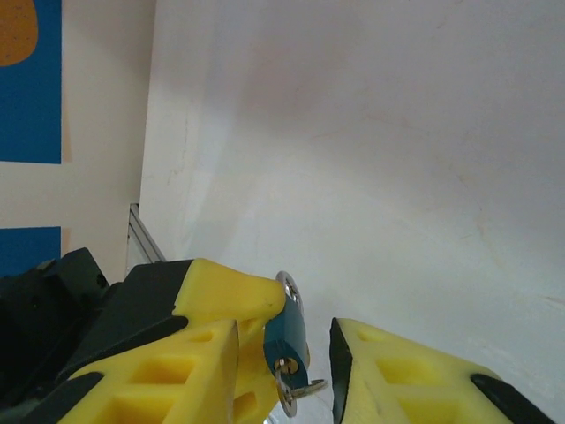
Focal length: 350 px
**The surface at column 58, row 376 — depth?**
roughly 9.6 centimeters

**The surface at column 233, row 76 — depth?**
roughly 35.5 centimeters

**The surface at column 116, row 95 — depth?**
roughly 61.4 centimeters

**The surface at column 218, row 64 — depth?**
roughly 38.2 centimeters

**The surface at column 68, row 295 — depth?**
roughly 13.3 centimeters

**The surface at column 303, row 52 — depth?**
roughly 26.4 centimeters

